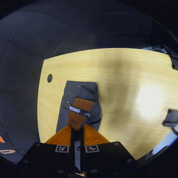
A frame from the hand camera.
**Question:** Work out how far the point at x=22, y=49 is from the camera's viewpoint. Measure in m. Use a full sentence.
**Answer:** The camera is separated from the point at x=22, y=49 by 0.281 m.

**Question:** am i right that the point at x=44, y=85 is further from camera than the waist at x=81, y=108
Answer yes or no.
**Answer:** Yes.

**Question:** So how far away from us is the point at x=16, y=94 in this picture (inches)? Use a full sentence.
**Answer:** Relative to the camera, the point at x=16, y=94 sits at a depth of 12.3 in.

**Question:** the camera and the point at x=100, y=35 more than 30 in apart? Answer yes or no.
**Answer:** No.

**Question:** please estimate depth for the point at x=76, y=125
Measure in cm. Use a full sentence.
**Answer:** The point at x=76, y=125 is at a depth of 11.8 cm.

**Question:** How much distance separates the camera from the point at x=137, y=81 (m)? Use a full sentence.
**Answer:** The depth of the point at x=137, y=81 is 0.212 m.

